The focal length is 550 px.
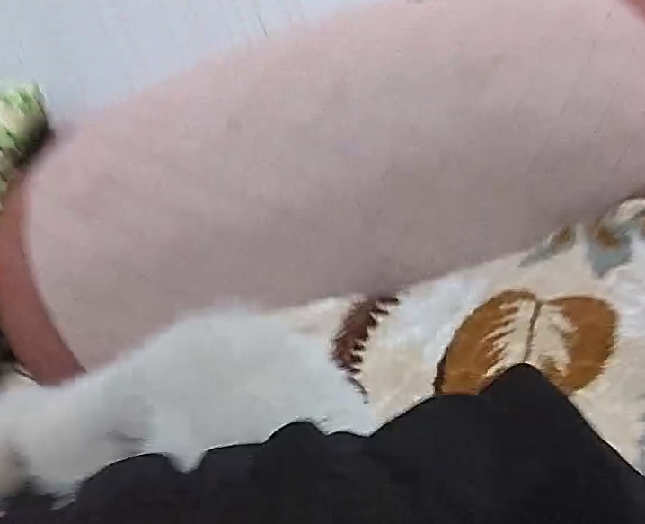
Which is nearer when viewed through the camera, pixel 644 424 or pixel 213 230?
pixel 644 424

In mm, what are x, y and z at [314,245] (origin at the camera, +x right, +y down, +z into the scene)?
(-6, -13, 453)

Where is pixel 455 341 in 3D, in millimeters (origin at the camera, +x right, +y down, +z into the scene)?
(88, 50, 357)

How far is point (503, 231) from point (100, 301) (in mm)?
354

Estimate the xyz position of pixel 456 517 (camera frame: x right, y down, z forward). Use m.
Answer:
(0.038, 0.070, 0.140)

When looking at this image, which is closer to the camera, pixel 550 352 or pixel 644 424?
pixel 644 424

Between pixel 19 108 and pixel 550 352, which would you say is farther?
pixel 19 108

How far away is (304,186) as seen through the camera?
446 mm

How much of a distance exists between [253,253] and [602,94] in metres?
0.329

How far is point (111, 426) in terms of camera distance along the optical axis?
0.885ft

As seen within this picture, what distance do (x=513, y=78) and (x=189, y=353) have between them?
344mm

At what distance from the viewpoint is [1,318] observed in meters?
0.500

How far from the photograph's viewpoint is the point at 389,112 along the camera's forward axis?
443mm

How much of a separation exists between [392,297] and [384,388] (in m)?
0.118

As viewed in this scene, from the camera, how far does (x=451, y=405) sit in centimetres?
18.9

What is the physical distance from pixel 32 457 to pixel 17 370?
0.288 meters

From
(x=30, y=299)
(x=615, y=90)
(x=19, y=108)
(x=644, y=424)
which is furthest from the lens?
(x=19, y=108)

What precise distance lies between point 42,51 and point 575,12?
2.057ft

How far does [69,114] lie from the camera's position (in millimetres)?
682

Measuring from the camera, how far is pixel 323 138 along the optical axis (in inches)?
17.60

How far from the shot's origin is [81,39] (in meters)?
0.643

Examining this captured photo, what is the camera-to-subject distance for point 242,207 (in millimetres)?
450

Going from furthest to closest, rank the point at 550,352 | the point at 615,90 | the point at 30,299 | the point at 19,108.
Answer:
the point at 19,108 → the point at 30,299 → the point at 615,90 → the point at 550,352
